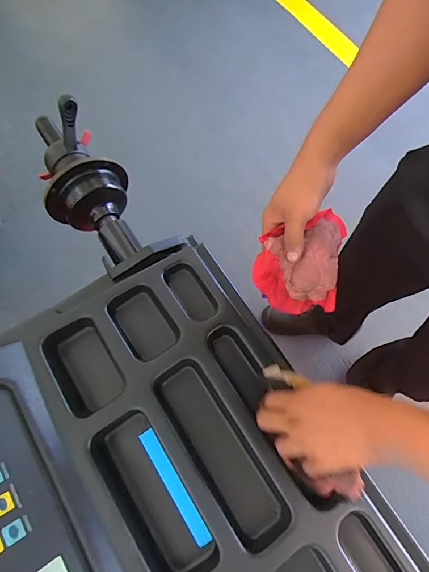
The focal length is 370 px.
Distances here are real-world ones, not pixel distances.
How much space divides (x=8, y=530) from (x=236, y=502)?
252mm

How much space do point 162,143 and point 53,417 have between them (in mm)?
672

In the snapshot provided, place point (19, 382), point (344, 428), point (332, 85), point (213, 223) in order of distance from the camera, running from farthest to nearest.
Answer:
point (332, 85)
point (213, 223)
point (19, 382)
point (344, 428)

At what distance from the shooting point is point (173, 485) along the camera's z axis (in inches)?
17.79

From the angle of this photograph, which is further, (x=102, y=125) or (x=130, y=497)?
(x=102, y=125)

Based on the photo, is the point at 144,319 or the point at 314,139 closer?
the point at 314,139

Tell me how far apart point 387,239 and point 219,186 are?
2.213 feet

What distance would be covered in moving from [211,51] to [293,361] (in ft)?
4.037

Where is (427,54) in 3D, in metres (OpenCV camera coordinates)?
(0.217, -0.237, 0.378)

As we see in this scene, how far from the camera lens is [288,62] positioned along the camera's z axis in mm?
1572

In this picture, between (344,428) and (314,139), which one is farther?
(314,139)

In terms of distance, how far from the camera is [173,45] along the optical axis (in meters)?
1.299

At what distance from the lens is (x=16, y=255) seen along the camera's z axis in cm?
142.2

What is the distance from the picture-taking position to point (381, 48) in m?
0.383

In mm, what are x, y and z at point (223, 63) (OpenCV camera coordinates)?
(38, -903, 1504)

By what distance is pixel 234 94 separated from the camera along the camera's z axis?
1503mm

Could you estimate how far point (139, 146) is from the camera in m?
0.836

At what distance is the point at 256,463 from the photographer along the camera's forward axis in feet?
1.543

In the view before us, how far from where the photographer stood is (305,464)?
413mm

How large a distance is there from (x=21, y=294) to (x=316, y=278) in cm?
123.9

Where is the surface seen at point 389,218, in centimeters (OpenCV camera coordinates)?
(27.5, -10.6, 58.2)

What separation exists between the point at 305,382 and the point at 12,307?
1.267 meters

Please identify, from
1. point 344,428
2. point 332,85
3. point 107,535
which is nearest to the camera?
point 344,428
